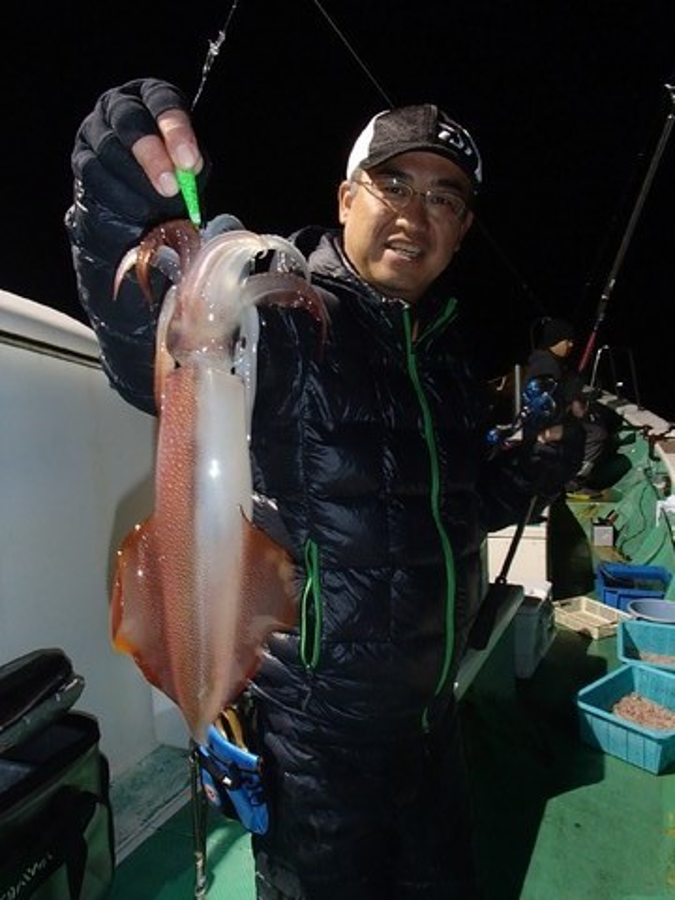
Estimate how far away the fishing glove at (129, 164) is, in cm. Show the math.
Edges: (144, 78), (144, 222)
Physical size ≈ 10.8 cm
Size in pixels = 222 - 78 = 144 px
Focal length ≈ 730 px
Distance from the camera = focal length × physical size / size in pixels = 730 × 10.8 / 144 = 54.8 cm
